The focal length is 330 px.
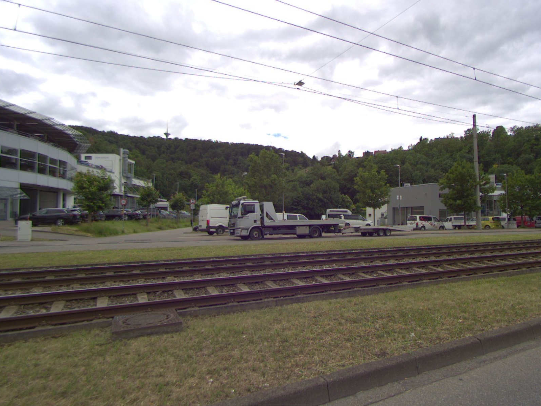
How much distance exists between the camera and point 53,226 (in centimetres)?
2696

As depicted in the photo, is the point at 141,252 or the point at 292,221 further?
the point at 292,221

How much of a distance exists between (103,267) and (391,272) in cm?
754

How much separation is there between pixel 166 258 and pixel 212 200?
24.9 metres

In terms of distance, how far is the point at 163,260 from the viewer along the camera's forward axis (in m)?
10.3

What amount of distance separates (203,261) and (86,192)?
22310mm

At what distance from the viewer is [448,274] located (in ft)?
25.7

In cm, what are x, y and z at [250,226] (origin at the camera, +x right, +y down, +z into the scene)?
(-130, 149, 2179)

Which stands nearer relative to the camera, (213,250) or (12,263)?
(12,263)

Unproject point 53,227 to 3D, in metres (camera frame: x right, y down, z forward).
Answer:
(-16.96, 1.84, 26.78)

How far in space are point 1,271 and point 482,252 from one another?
13.9 meters

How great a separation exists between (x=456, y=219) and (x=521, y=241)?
27.7m

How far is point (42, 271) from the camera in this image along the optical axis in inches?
333

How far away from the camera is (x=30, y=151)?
4449cm

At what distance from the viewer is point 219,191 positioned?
35871 mm

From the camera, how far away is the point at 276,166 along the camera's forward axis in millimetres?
29124

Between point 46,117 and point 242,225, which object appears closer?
point 242,225

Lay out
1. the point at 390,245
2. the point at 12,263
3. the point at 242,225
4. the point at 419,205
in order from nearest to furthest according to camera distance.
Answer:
the point at 12,263
the point at 390,245
the point at 242,225
the point at 419,205

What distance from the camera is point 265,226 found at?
22124 millimetres

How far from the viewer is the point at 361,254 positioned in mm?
10795

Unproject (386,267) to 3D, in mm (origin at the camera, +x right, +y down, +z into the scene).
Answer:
(3264, 1727, 9183)

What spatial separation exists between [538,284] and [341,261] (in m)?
4.70

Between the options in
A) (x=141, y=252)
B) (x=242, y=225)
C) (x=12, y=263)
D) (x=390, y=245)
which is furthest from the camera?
(x=242, y=225)
